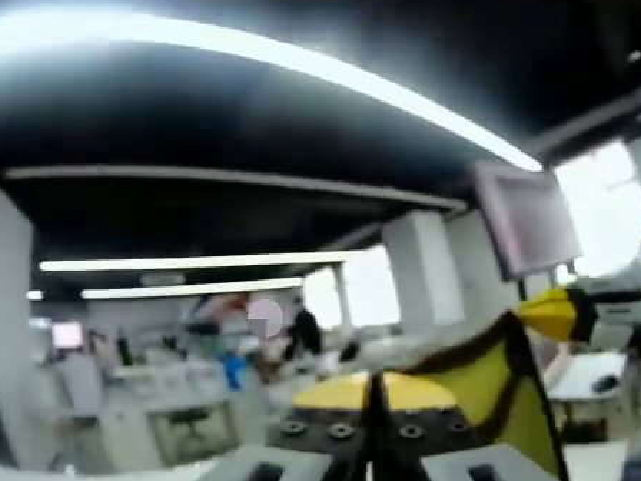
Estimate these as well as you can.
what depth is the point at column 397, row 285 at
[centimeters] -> Approximately 483.1 cm.
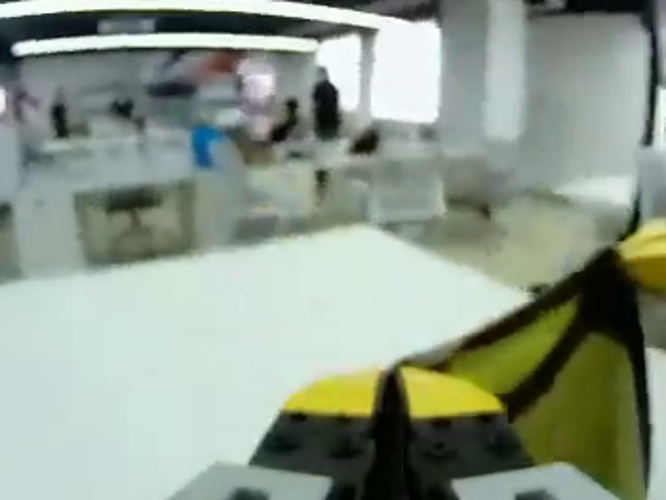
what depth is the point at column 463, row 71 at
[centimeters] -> Approximately 407.2 cm.
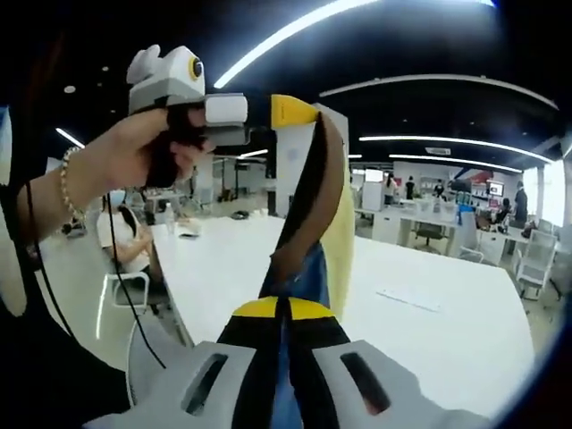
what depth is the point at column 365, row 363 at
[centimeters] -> Approximately 4.6 cm.
